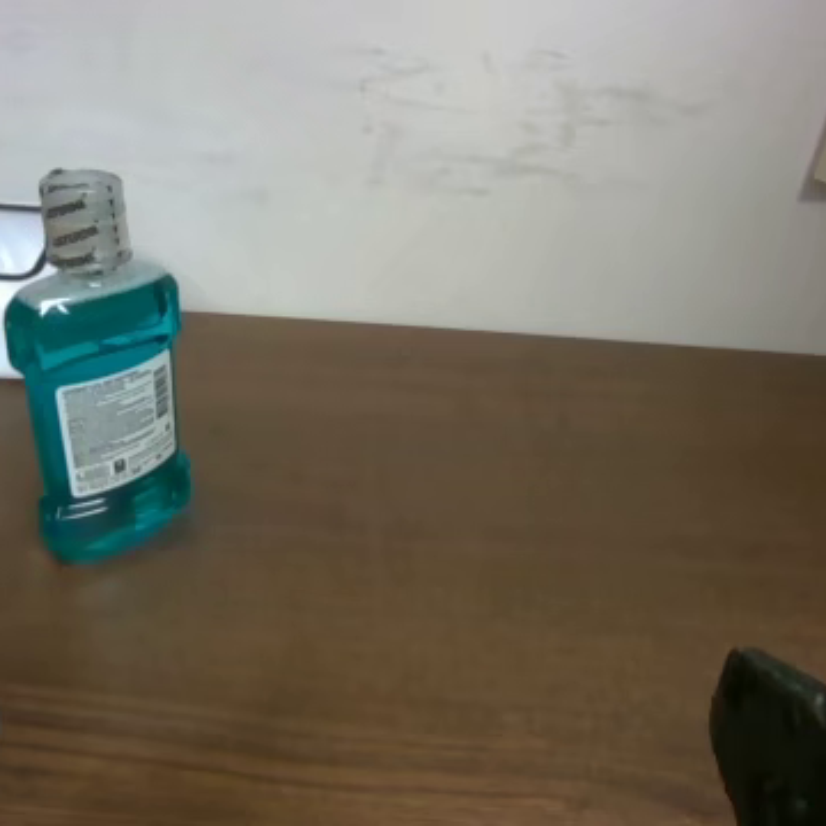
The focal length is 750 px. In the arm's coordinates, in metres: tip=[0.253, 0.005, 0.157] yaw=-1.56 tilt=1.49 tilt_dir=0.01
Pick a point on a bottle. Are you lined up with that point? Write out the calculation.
Bottle: at (92, 320)
Going straight down, the gripper lands: below the image
Gap right in the image ≈ -0.105 m
Gap up in the image ≈ 0.216 m
Image right, in the arm's axes = (cos(yaw), sin(yaw)) = (cos(-1.56), sin(-1.56)) = (0.011, -1.000)
Image up, in the arm's axes = (-sin(yaw), cos(yaw)) = (1.000, 0.011)
Move = gap right × image right + gap up × image up = -0.105 × (0.011, -1.000) + 0.216 × (1.000, 0.011) = (0.215, 0.107) m
Target = tip + move = (0.253, 0.005) + (0.215, 0.107) = (0.468, 0.112) m
Distance to move = √(0.215² + 0.107²) = 0.240 m
Lined up (within 0.02 m)? 0.240 ≥ 0.02, so no
